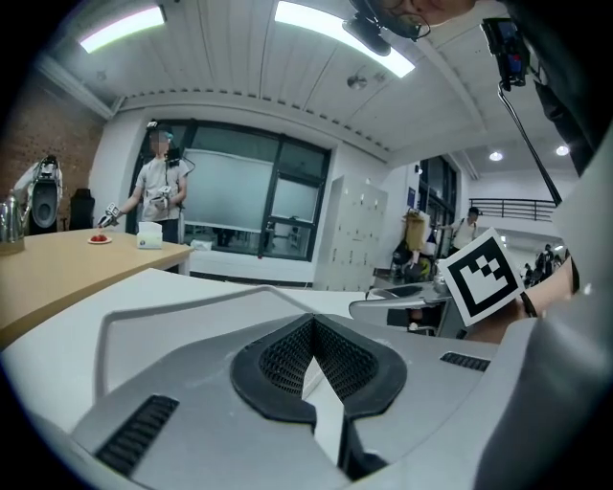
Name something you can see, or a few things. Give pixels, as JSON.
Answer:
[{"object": "person", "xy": [158, 197]}, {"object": "dish", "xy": [95, 242]}]

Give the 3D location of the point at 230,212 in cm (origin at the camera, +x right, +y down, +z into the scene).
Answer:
(-134.1, -53.1, 225.8)

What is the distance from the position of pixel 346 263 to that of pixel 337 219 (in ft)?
2.259

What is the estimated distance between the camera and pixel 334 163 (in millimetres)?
2341

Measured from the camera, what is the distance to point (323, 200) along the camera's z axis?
2.598 metres

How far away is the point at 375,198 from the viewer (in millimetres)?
2174

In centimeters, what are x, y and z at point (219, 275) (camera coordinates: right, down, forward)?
(-139.4, 48.5, 202.6)

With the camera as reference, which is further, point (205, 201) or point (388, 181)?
point (388, 181)

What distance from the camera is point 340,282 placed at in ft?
7.201

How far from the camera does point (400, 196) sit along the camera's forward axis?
2879 millimetres

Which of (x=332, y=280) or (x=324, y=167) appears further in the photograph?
(x=324, y=167)

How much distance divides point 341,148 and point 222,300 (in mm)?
2863

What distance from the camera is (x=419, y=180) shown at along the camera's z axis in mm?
3033

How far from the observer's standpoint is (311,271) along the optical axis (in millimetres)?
2509

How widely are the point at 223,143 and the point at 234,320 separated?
295.2 centimetres

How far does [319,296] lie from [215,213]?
2.462 meters

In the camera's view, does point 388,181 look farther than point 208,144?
Yes

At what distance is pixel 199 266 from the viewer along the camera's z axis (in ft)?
6.252
